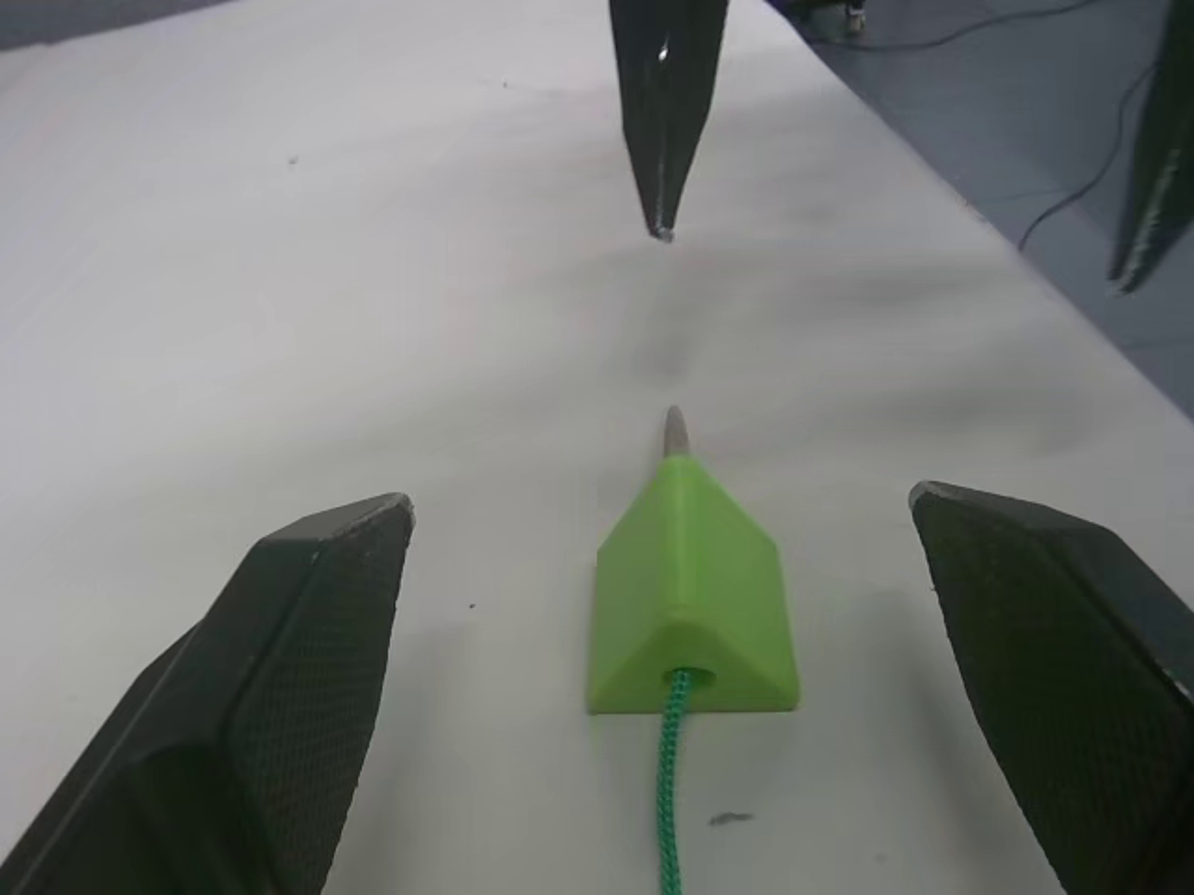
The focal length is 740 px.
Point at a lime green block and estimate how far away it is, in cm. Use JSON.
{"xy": [693, 593], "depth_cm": 9.8}
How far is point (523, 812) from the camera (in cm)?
10.4
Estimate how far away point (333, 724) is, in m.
0.073
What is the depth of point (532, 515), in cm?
14.1
